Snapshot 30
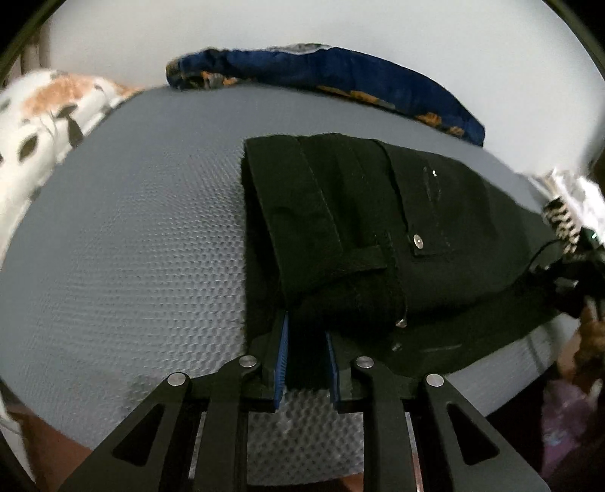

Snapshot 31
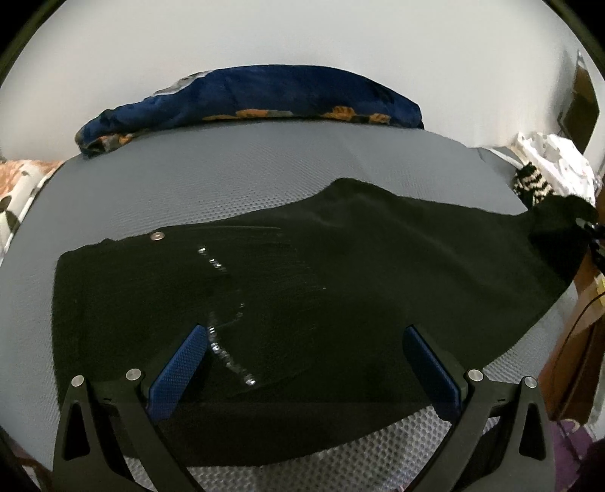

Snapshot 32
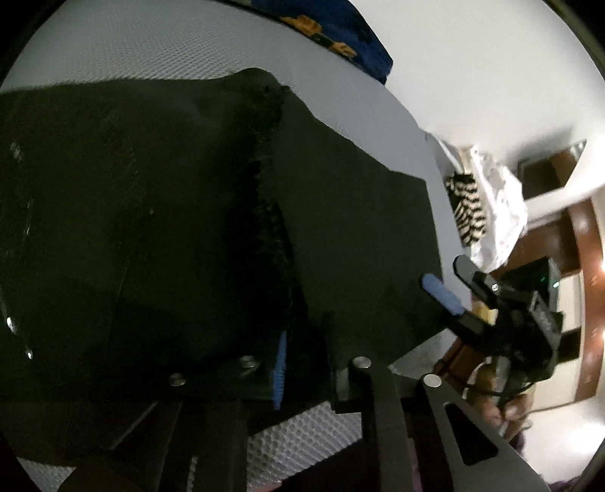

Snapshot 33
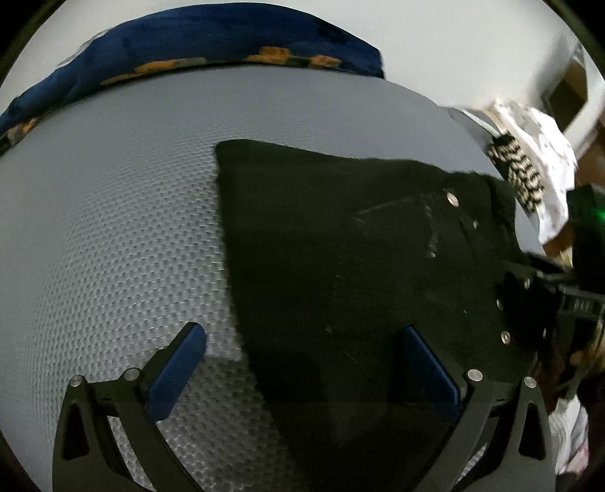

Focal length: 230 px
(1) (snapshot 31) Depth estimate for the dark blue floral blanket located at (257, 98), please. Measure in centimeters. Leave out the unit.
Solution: 36.5
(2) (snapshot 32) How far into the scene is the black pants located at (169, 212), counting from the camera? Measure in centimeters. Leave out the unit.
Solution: 9.5
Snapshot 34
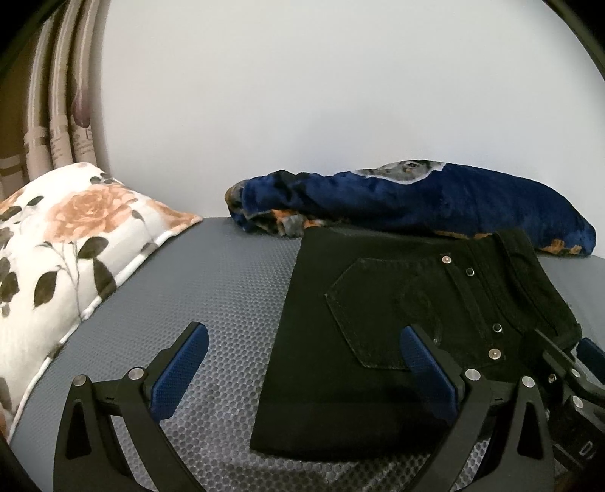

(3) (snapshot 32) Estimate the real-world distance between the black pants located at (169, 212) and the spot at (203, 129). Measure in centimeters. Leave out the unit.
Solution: 5.1
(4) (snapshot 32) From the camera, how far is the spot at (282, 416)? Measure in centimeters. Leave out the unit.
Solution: 11.0
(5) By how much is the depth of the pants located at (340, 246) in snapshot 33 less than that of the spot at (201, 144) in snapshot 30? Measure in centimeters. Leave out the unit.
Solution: 11.8
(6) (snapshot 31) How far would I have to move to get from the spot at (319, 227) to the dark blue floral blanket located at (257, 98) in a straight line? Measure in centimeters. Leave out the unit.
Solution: 33.1
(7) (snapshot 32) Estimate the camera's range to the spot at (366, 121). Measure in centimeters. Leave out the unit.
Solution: 29.7
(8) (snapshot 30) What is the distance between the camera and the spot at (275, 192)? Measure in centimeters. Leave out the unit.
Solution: 12.7
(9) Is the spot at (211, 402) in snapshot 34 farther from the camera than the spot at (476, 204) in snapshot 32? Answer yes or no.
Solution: No.
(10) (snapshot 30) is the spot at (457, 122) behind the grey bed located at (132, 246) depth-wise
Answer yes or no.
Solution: Yes.
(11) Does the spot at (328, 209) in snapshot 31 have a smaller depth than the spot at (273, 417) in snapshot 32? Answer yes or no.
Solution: No.
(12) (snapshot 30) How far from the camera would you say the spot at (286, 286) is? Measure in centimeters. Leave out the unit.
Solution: 10.9
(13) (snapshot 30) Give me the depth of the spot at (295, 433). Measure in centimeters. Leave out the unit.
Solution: 10.1
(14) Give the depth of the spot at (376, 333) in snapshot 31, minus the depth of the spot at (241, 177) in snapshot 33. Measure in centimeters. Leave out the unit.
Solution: 3.8
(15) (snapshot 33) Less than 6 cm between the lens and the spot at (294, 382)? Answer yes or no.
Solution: No.
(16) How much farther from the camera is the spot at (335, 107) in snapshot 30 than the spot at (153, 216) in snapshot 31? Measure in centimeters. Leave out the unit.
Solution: 14.3
